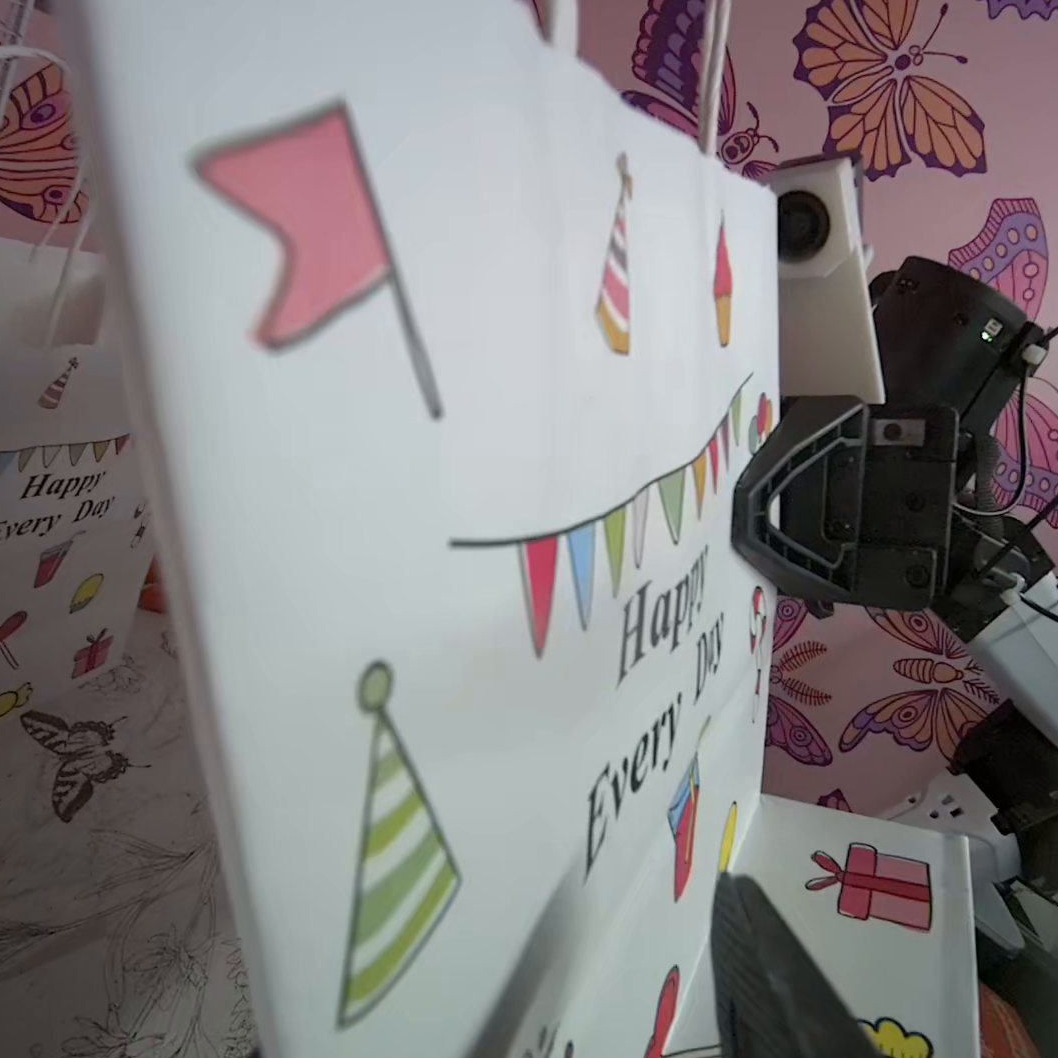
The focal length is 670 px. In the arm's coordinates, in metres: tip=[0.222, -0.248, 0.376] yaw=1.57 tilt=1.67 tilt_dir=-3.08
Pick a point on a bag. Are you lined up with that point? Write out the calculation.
Bag: pixel (11, 546)
Going straight down, the gripper lands at: (571, 913)
Offset right in the picture: about -0.234 m
Offset up in the picture: about 0.275 m
Picture right, in the arm's axes = (cos(yaw), sin(yaw)) = (cos(1.57), sin(1.57)) = (0.001, 1.000)
Picture up, in the arm's axes = (-sin(yaw), cos(yaw)) = (-1.000, 0.001)
Move = offset right * picture right + offset up * picture up = -0.234 * (0.001, 1.000) + 0.275 * (-1.000, 0.001) = (-0.275, -0.234) m
Target = tip + move = (0.222, -0.248) + (-0.275, -0.234) = (-0.053, -0.482) m
Distance to move = sqrt((-0.275)^2 + (-0.234)^2) = 0.361 m
Lined up (within 0.02 m)? 0.361 >= 0.02, so no
